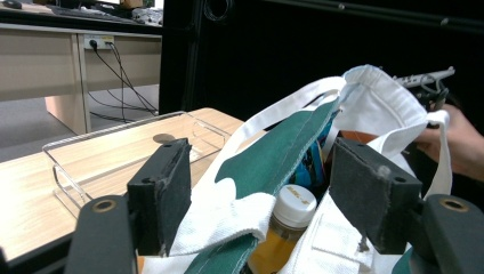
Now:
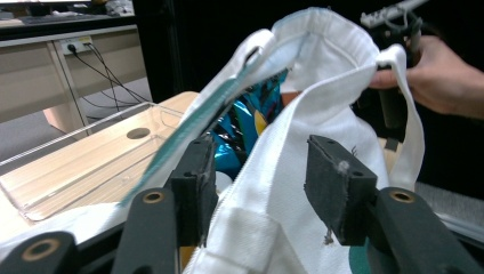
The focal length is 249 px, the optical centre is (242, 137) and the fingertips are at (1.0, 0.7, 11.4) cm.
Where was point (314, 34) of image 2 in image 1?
[363, 85]
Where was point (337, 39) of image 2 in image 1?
[382, 93]
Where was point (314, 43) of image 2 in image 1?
[361, 93]
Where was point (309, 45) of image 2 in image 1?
[356, 93]
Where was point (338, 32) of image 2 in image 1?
[384, 88]
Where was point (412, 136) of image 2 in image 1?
[437, 186]
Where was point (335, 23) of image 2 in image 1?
[382, 80]
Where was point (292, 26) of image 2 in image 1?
[351, 76]
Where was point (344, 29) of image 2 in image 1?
[390, 86]
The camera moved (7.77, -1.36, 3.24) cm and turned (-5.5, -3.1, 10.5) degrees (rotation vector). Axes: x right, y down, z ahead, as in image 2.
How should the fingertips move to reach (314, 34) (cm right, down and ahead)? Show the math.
Same point in image 1: (363, 85)
Lens distortion: small
Without the rotation = (363, 85) rotated by (5.5, 3.1, -10.5) degrees = (369, 34)
Disparity in x = 369 - 314 = 55 px
Pixels from centre = 369 - 242 = 127 px
Depth = (focal length * move right - pixels from centre * move ahead) / disparity = (249 * 7.77 - 127 * 3.24) / 55 = (1934.73 - 411.48) / 55 = 1523.25 / 55 = 27.7 cm
Right of the camera = (x - centre x) * depth / focal length = (314 - 242) * 27.7 / 249 = 8.0 cm
Down from the camera = (y - centre y) * depth / focal length = (34 - 137) * 27.7 / 249 = -11.5 cm
From the fingertips = (right, down, depth) - fingertips = (8.0, -11.5, 27.7) - (1.0, 0.7, 11.4) = (7.0, -12.2, 16.3) cm
Between the fingers? no
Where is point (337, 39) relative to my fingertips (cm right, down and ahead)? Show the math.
Same point in image 1: (382, 93)
Lens distortion: small
Without the rotation = (382, 93) rotated by (5.5, 3.1, -10.5) degrees = (391, 38)
Disparity in x = 391 - 337 = 54 px
Pixels from centre = 391 - 242 = 149 px
Depth = (focal length * move right - pixels from centre * move ahead) / disparity = (249 * 7.77 - 149 * 3.24) / 54 = (1934.73 - 482.76) / 54 = 1451.97 / 54 = 26.9 cm
Right of the camera = (x - centre x) * depth / focal length = (337 - 242) * 26.9 / 249 = 10.3 cm
Down from the camera = (y - centre y) * depth / focal length = (39 - 137) * 26.9 / 249 = -10.6 cm
From the fingertips = (right, down, depth) - fingertips = (10.3, -10.6, 26.9) - (1.0, 0.7, 11.4) = (9.3, -11.3, 15.5) cm
Between the fingers? no
